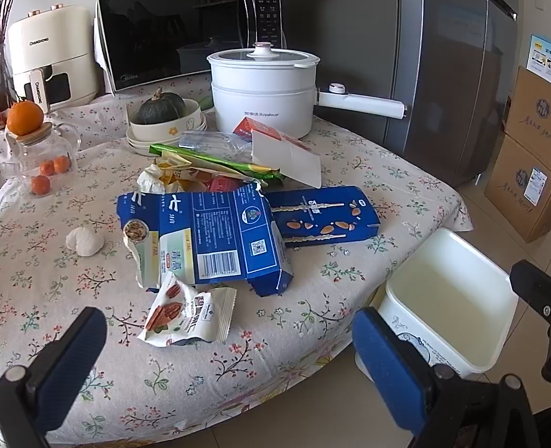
Find the distance between the spot at <203, 147> and the camera.
=> 48.2cm
Depth of the floral-cloth table at pixel <165, 371> from the viewer?
=> 23.8cm
Camera-to-spot at <278, 35> range?
=> 66.4cm
